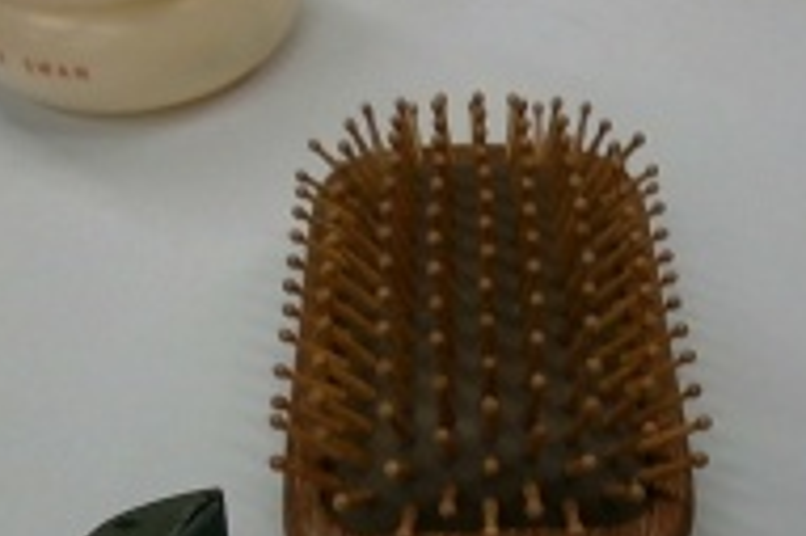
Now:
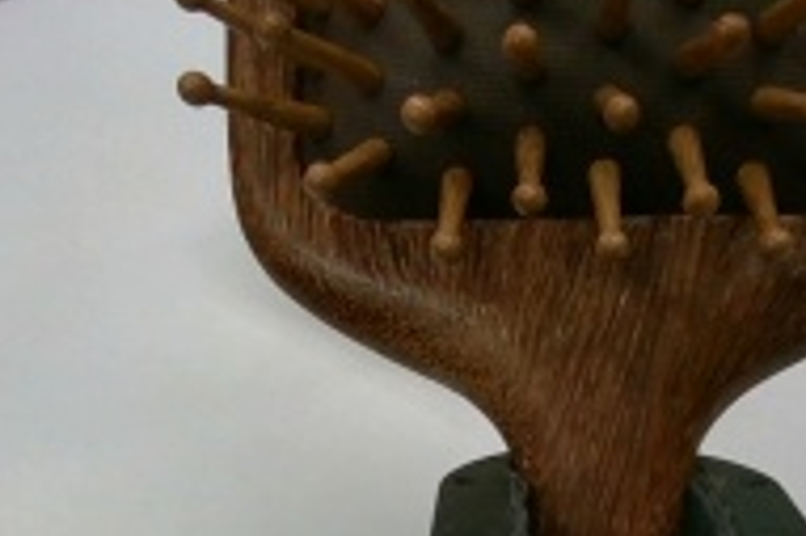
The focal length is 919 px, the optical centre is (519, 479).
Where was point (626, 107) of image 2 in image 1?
moved
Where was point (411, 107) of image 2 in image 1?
moved
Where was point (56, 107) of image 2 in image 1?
out of view
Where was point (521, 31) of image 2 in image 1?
moved
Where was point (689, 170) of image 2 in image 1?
moved
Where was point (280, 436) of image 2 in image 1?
out of view
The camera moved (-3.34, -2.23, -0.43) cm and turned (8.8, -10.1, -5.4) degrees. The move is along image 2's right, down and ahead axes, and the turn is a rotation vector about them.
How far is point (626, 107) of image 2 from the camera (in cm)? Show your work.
Same point in image 1: it moved, so can't triangulate
Estimated depth: about 8.3 cm
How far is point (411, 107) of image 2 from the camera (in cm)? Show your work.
Same point in image 1: it moved, so can't triangulate
Estimated depth: about 8.3 cm
